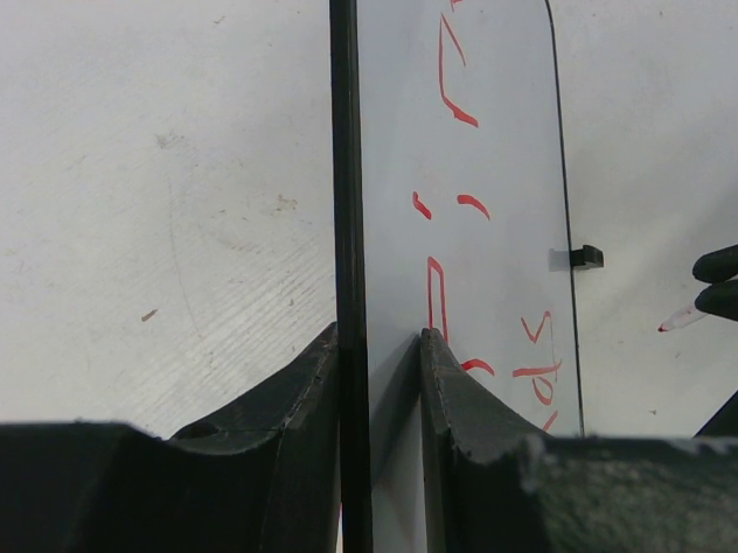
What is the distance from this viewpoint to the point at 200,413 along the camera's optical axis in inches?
14.10

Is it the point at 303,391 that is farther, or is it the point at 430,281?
the point at 430,281

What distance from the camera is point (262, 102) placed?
1.264ft

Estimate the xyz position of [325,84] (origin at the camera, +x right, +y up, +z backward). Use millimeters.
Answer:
(-33, 147, -391)

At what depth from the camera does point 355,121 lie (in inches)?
5.23

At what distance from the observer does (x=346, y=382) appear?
12.3cm

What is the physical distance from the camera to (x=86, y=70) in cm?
37.8

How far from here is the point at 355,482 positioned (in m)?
0.119

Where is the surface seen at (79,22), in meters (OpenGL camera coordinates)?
(-0.210, 0.185, -0.381)

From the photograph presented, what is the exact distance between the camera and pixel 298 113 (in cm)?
38.6

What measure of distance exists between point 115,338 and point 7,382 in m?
0.073

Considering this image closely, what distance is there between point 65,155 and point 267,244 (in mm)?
154

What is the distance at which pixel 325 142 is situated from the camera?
0.386 metres

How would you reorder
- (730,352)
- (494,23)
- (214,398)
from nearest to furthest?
(494,23)
(214,398)
(730,352)

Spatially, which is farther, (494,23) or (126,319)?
(126,319)

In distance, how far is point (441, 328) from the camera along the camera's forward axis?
0.549 feet

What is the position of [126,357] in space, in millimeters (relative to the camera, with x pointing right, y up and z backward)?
(-167, -56, -359)

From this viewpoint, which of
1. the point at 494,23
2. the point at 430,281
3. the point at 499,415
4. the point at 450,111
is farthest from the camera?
the point at 494,23

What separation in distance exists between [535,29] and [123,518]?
39.4cm

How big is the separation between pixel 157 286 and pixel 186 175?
0.083 metres

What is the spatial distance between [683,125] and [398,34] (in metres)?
0.370

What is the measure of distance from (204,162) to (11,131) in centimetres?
13.3

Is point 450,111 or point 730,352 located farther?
point 730,352
